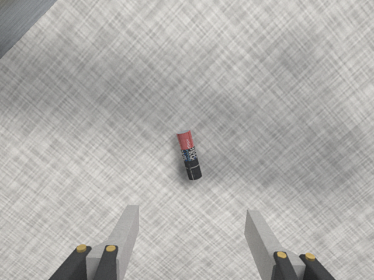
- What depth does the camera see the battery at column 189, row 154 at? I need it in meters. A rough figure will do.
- 0.23 meters
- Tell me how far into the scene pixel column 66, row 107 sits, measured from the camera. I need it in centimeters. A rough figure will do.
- 23 centimeters
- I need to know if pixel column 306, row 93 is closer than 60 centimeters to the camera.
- yes
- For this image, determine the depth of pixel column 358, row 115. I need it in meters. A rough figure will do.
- 0.24 meters
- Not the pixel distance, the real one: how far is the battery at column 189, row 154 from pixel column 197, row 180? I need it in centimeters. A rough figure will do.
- 4 centimeters
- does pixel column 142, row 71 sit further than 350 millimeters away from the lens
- no
